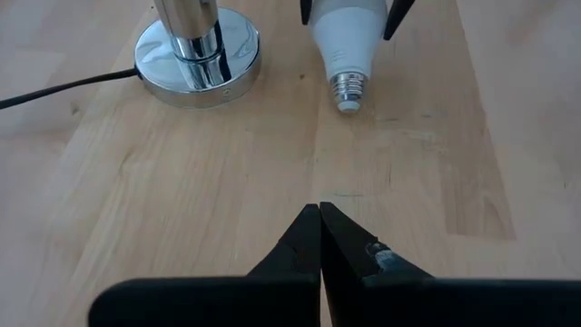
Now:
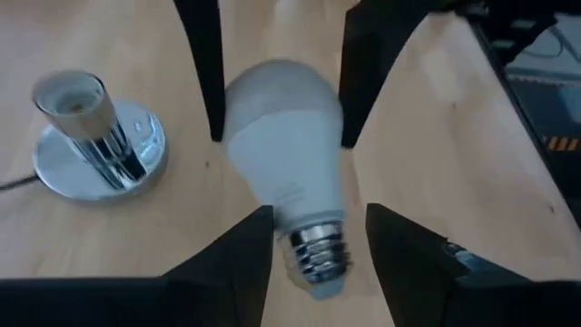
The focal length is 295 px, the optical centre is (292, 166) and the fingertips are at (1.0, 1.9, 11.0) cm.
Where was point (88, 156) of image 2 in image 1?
[183, 53]
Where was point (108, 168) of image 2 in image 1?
[200, 66]
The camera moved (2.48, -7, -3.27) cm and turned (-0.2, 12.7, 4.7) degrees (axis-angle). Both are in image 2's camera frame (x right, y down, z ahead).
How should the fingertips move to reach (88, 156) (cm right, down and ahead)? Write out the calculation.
Match in image 1: (183, 53)
Lens distortion: small
Corrected for the turn = (183, 53) rotated by (0.2, -12.7, -4.7) degrees = (90, 51)
Parallax in y = 51 - 156 = -105 px
Pixels from centre = 51 - 166 = -115 px
Depth = (focal length * move down - pixels from centre * move ahead) / parallax = (295 * (-7) - (-115) * (-3.27)) / (-105) = (-2065 - 376.05) / (-105) = -2441.05 / (-105) = 23.2 cm
Right of the camera: about -16.3 cm
Down from the camera: about -0.8 cm
Offset = (right, down, depth) - fingertips = (-16.3, -0.8, 23.2) - (1.0, 1.9, 11.0) = (-17.3, -2.7, 12.2) cm
Between the fingers? no
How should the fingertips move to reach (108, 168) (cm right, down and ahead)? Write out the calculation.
Match in image 1: (200, 66)
Lens distortion: small
Corrected for the turn = (200, 66) rotated by (0.2, -12.7, -4.7) degrees = (112, 66)
Parallax in y = 66 - 168 = -102 px
Pixels from centre = 66 - 166 = -100 px
Depth = (focal length * move down - pixels from centre * move ahead) / parallax = (295 * (-7) - (-100) * (-3.27)) / (-102) = (-2065 - 327) / (-102) = -2392 / (-102) = 23.5 cm
Right of the camera: about -14.9 cm
Down from the camera: about 0.1 cm
Offset = (right, down, depth) - fingertips = (-14.9, 0.1, 23.5) - (1.0, 1.9, 11.0) = (-15.9, -1.8, 12.5) cm
Between the fingers? no
